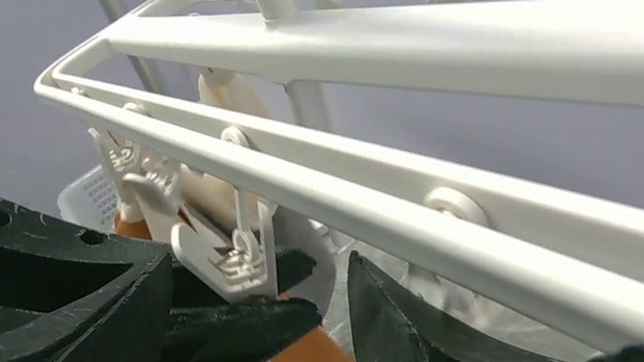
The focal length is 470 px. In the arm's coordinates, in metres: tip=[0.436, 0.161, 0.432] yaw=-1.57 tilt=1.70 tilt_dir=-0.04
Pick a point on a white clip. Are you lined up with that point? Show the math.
White clip: pixel (239, 274)
Where the gripper would land if lowered straight down: (257, 265)
Offset right in the image: about -0.011 m
Offset up in the image: about 0.007 m
Image right, in the arm's axes = (cos(yaw), sin(yaw)) = (cos(-1.57), sin(-1.57)) = (0.001, -1.000)
Image up, in the arm's axes = (-sin(yaw), cos(yaw)) = (1.000, 0.001)
Move = offset right * image right + offset up * image up = -0.011 * (0.001, -1.000) + 0.007 * (1.000, 0.001) = (0.007, 0.011) m
Target = tip + move = (0.436, 0.161) + (0.007, 0.011) = (0.443, 0.172) m
Length of the move = sqrt(0.007^2 + 0.011^2) = 0.013 m
Lined up (within 0.02 m)? 0.013 < 0.02, so yes
